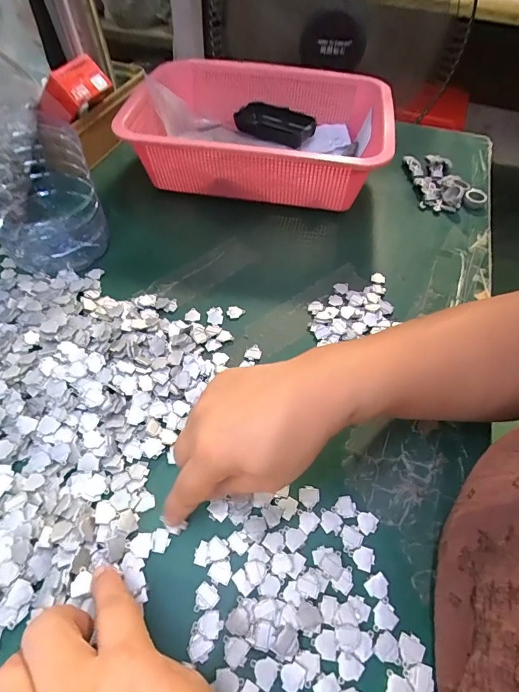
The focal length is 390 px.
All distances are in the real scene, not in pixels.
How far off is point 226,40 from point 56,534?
2.781 ft

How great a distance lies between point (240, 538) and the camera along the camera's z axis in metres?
0.257

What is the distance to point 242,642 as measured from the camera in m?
0.225

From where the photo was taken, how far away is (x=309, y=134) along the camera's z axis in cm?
49.7

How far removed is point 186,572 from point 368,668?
116 millimetres

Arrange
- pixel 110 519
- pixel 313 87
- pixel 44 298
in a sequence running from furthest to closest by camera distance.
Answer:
pixel 313 87, pixel 44 298, pixel 110 519

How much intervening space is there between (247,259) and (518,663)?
363mm

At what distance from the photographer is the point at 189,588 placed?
0.241m

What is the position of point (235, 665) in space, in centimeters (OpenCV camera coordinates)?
(-1.3, 17.8, 21.9)

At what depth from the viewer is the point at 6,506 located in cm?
26.0

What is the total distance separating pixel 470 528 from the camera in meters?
0.213

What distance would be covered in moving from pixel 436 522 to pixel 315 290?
0.226 m

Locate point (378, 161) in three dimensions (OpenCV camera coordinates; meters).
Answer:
(0.120, -0.186, 0.397)

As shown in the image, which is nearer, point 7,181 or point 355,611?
point 355,611

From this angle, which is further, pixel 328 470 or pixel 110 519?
pixel 328 470

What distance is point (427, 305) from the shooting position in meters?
0.384

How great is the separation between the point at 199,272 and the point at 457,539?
31.6 centimetres

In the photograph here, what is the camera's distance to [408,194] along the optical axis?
493 mm

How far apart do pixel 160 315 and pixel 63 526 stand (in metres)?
0.189

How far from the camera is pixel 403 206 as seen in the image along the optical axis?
475mm

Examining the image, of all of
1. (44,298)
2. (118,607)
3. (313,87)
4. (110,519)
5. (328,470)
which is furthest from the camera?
(313,87)

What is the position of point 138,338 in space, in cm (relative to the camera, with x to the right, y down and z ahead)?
(-10.2, -0.6, 33.2)

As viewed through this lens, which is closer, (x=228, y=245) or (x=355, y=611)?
(x=355, y=611)
